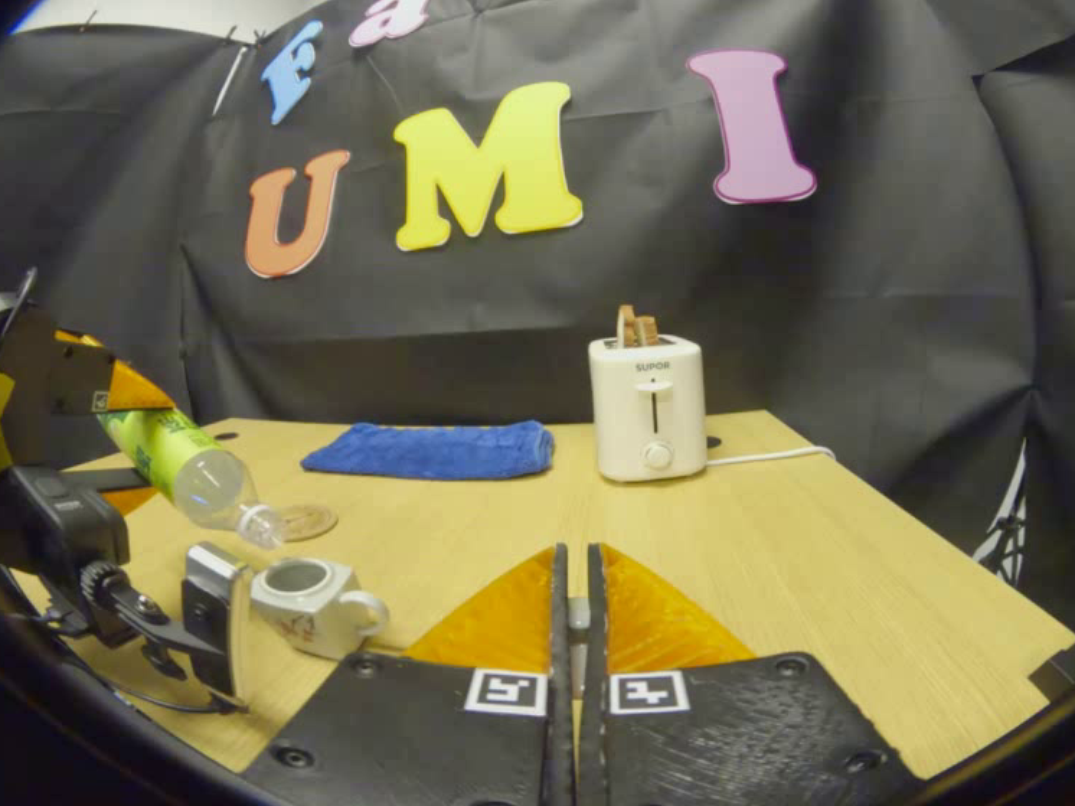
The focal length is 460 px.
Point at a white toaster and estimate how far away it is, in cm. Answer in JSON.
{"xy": [647, 378], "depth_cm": 48.0}
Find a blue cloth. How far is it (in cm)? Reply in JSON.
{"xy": [443, 453], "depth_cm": 58.8}
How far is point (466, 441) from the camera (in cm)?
62.2
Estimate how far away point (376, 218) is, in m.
0.80
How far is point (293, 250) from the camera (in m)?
0.83
